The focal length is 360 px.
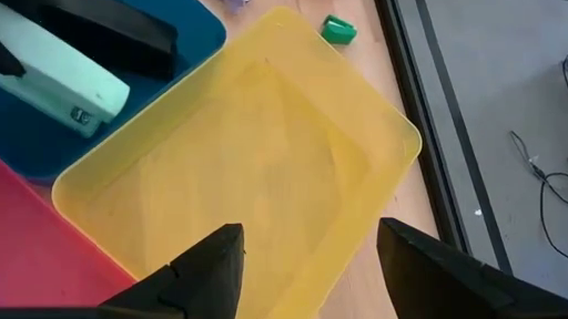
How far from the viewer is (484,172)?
65.14 inches

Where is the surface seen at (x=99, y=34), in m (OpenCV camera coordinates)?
(-0.146, -0.098, 0.281)

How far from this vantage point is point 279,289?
0.306m

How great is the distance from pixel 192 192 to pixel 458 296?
266 millimetres

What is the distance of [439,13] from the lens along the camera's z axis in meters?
1.950

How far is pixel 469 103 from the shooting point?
5.854ft

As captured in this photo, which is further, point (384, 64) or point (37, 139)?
point (384, 64)

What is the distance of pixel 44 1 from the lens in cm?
25.8

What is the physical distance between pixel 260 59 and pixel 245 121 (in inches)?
2.87

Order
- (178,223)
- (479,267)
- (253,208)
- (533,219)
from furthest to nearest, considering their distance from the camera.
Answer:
1. (533,219)
2. (253,208)
3. (178,223)
4. (479,267)

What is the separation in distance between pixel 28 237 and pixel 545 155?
7.263 feet

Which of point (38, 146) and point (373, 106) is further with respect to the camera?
point (373, 106)

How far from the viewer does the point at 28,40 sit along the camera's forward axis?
0.689ft

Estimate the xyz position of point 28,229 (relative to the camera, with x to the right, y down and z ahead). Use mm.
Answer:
(-186, 51, 252)

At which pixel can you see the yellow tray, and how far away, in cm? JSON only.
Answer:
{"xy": [285, 170], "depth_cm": 34.7}

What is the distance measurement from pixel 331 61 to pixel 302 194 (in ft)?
0.420

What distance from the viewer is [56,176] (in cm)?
21.3

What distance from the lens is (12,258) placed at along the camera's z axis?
243 millimetres
